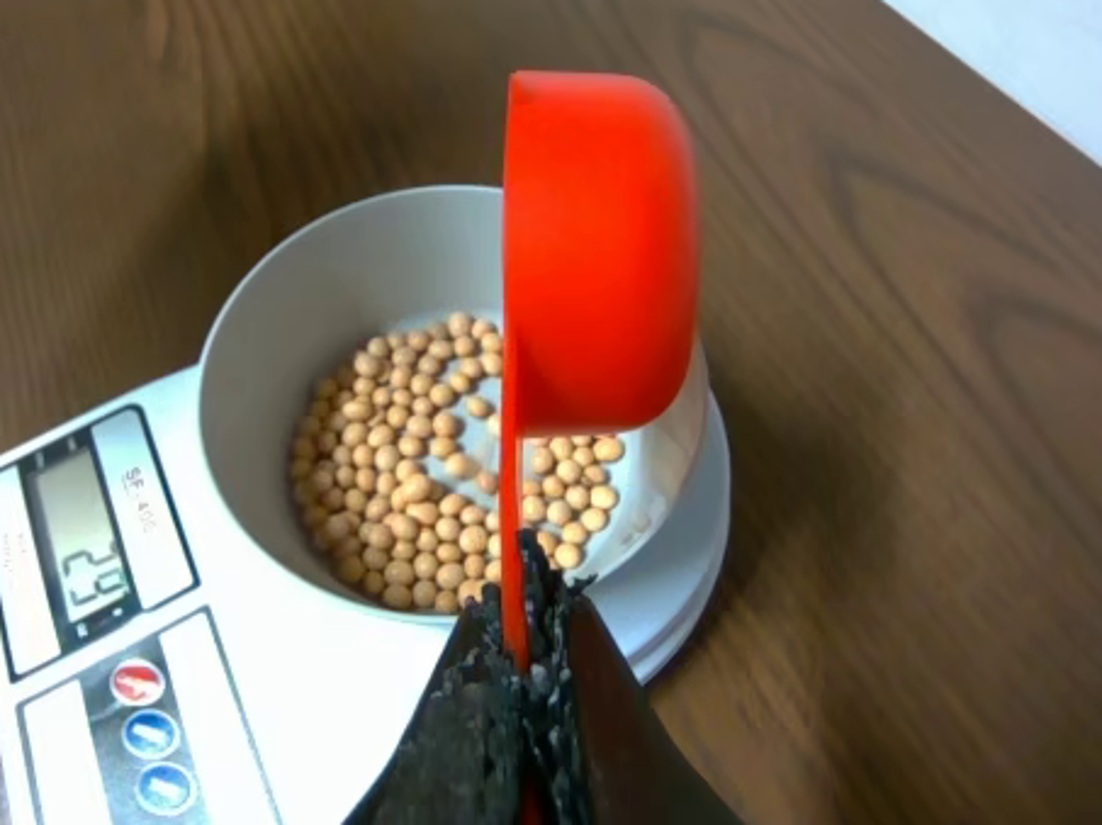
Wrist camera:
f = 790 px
Q1. What gripper opening do I need for the display in m? Just the number.
A1. 0.019

Q2. How far apart are the bowl located at 392,264 and the scale located at 203,694 in real space, point to point in m? Just the number.
A2. 0.127

